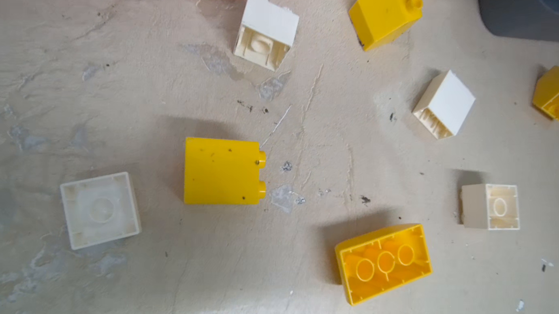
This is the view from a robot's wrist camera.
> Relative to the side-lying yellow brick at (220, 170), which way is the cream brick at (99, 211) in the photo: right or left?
left
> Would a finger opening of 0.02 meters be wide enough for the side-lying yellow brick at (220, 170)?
nope
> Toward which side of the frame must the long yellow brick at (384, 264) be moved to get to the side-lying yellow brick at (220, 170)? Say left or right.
left
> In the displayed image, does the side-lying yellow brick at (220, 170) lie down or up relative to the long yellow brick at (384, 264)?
up
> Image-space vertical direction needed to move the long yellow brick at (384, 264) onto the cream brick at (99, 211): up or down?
up
